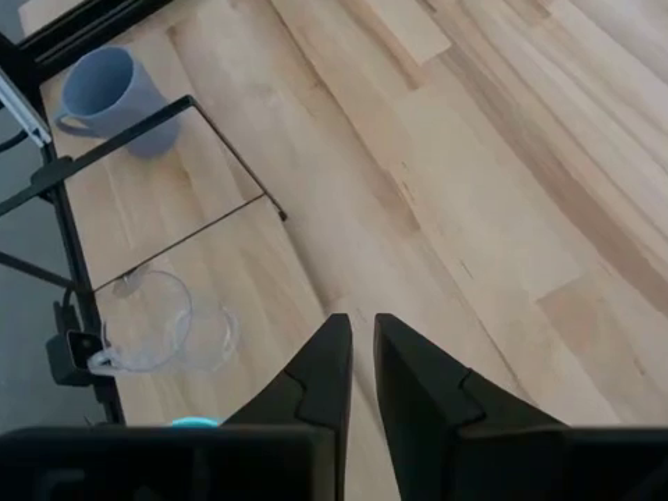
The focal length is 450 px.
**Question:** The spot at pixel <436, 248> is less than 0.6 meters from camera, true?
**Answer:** Yes.

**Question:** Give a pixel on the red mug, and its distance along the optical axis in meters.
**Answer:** Not in the image.

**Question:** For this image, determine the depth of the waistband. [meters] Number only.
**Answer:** Not found.

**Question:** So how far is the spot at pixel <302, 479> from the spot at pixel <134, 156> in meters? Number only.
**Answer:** 0.574

